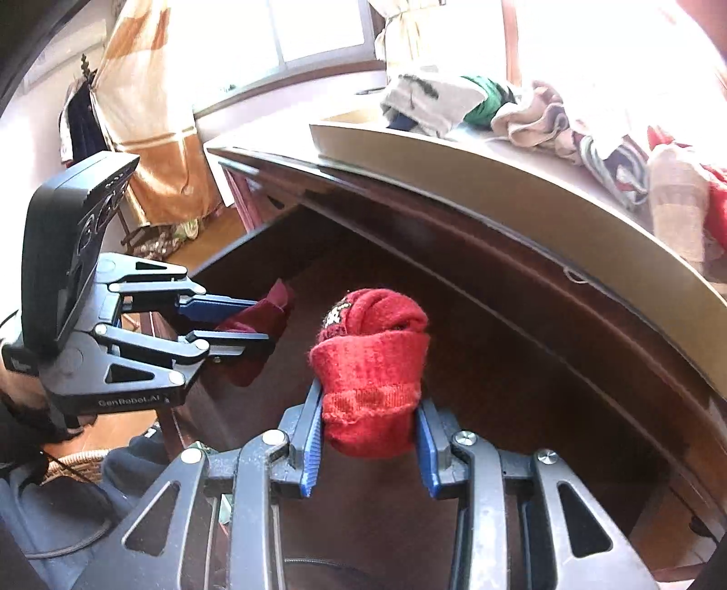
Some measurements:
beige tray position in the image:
(500, 182)
